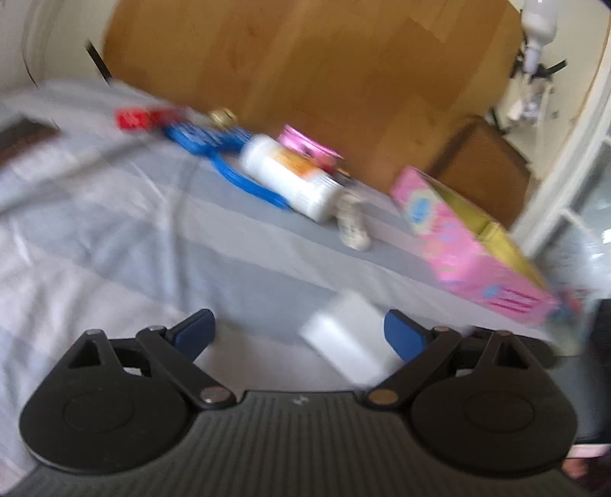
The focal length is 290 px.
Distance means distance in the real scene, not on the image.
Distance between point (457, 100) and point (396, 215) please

26.1 cm

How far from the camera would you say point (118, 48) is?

32.1 cm

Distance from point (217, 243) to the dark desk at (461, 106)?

no dark desk in view

